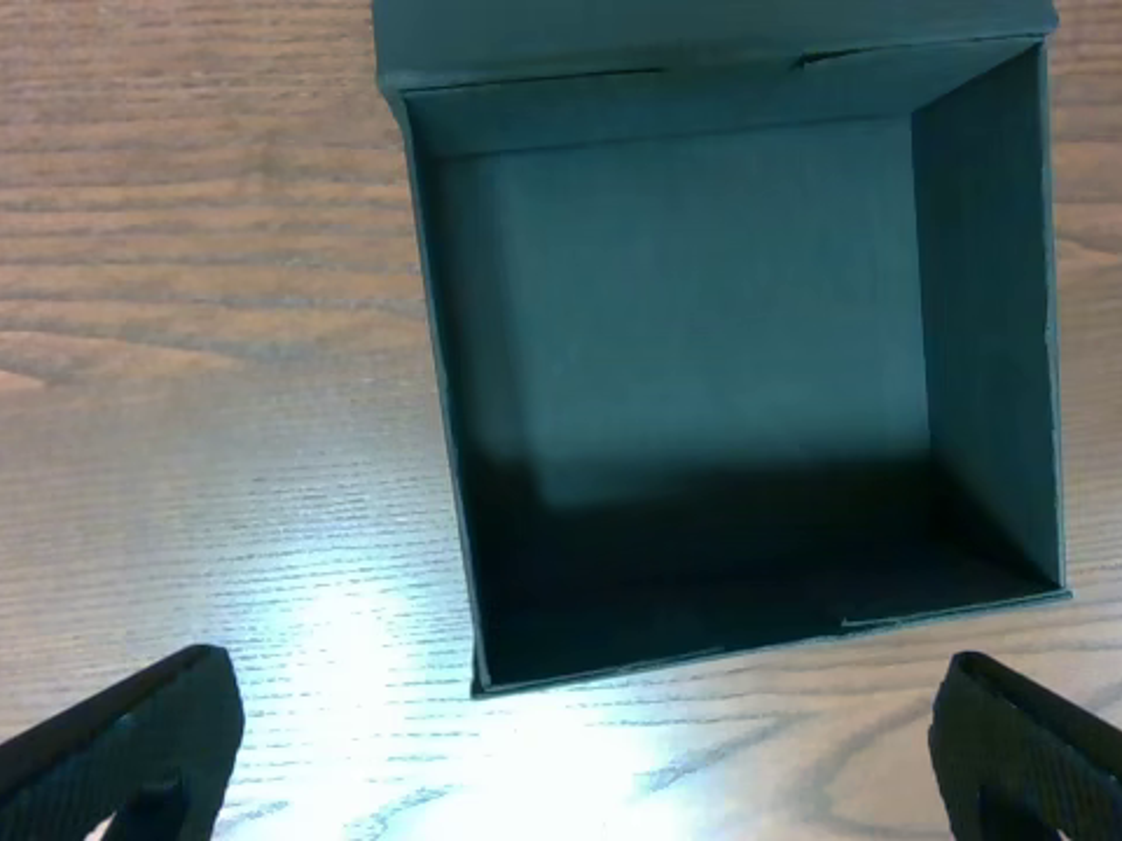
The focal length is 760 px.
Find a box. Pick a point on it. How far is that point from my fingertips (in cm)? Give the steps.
Where the fingertips would meet: pixel (573, 689), depth ≈ 9.5 cm
Box: pixel (732, 211), depth ≈ 29.9 cm
Ahead = object depth - fingertip depth = 29.9 - 9.5 = 20.4 cm
Right of the fingertips ≈ 6.1 cm
Down from the fingertips ≈ -11.6 cm
Total distance = √(ahead² + right² + down²) = √(20.4² + 6.1² + (-11.6)²) = 24.2 cm
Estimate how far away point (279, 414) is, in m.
0.293
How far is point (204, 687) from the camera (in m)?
0.088
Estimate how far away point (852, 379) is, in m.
0.313
